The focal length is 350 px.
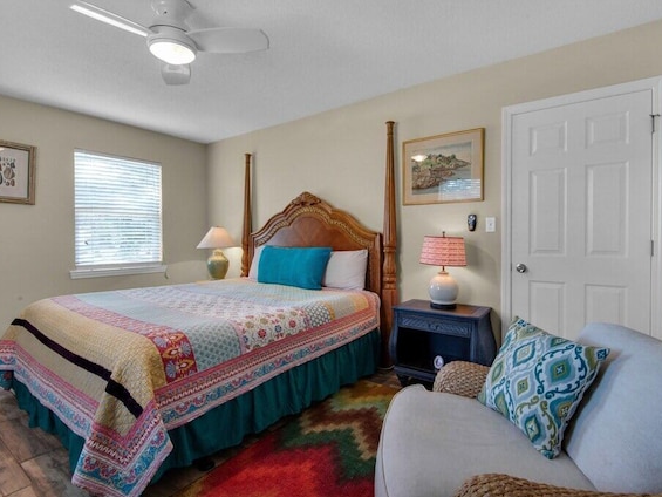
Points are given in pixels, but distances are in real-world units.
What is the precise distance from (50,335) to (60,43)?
188 centimetres

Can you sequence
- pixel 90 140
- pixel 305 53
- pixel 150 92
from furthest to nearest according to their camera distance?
pixel 90 140 > pixel 150 92 > pixel 305 53

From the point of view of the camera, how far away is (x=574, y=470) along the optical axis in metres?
1.04

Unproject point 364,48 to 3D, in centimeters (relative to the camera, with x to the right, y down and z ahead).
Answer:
(24, -137, 239)

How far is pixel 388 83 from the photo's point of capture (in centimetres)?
294

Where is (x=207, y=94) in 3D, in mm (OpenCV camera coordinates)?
(-1091, -1374, 3139)

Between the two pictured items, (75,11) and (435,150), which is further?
(435,150)

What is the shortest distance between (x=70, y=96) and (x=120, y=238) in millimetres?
1504

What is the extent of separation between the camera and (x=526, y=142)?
247 centimetres

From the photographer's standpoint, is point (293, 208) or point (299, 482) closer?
point (299, 482)

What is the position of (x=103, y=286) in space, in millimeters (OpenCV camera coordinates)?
(-2493, 417, 3903)

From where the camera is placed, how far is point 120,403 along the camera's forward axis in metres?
1.47

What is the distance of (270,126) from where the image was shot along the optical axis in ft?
13.3

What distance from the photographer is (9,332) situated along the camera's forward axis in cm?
238

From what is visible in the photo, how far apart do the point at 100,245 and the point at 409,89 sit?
11.8 feet

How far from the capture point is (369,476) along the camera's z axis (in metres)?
1.68

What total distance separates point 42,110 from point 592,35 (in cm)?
463

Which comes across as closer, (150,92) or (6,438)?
(6,438)

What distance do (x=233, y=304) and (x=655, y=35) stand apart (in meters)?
3.14

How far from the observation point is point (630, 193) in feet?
6.98

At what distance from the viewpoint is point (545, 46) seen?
7.69 feet

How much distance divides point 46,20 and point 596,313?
3.85 meters

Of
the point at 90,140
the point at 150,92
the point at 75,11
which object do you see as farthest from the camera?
the point at 90,140
